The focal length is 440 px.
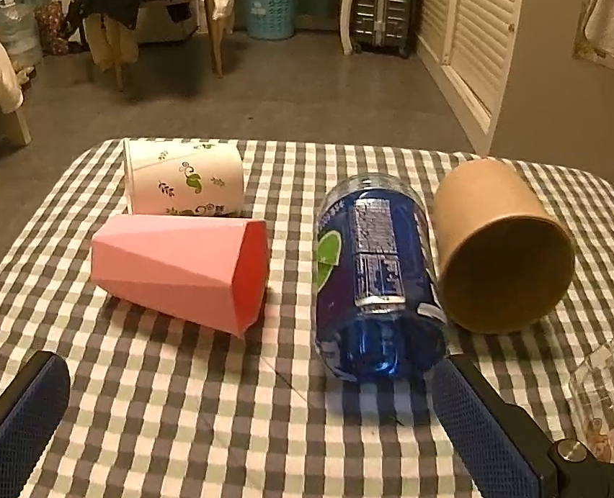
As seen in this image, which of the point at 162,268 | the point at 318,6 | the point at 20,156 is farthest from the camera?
the point at 318,6

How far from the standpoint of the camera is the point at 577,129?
123.9 cm

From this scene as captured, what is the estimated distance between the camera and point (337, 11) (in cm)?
234.7

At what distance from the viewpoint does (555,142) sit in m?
1.282

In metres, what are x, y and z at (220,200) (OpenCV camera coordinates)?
(-0.061, -0.034, 0.309)

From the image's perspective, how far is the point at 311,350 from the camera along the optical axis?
10.05 inches

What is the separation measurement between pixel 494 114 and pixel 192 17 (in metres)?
1.752

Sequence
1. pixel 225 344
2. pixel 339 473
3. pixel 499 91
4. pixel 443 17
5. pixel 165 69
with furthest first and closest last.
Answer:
pixel 165 69 > pixel 443 17 > pixel 499 91 > pixel 225 344 > pixel 339 473

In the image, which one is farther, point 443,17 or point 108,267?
point 443,17

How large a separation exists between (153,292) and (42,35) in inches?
111.55

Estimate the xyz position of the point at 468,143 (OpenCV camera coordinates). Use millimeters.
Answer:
(616, -386, 1558)

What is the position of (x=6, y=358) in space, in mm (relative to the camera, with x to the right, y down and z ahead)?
(-182, 71, 222)

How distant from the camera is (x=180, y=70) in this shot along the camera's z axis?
1983 millimetres

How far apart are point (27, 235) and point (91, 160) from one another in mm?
119

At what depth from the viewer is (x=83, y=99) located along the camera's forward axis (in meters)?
1.739

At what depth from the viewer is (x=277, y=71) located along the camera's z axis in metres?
2.001

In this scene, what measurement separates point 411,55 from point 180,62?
127.6 centimetres

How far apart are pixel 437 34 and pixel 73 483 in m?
2.243

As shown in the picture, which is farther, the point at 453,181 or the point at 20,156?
the point at 20,156

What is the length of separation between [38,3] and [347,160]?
10.747 feet

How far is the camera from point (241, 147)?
0.419 metres

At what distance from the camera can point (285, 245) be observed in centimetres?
32.2

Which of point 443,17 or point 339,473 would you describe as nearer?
point 339,473
